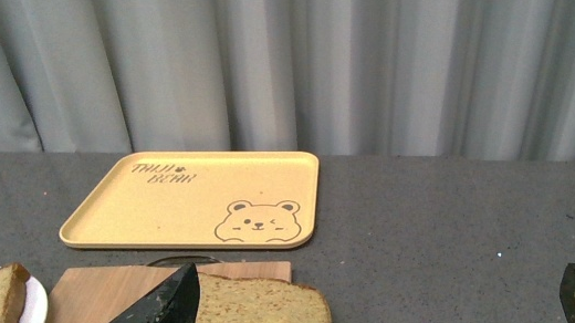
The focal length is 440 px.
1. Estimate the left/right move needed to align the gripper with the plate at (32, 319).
Maybe 27.9 cm left.
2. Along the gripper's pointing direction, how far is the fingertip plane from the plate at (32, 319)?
That'd be 19.7 cm.
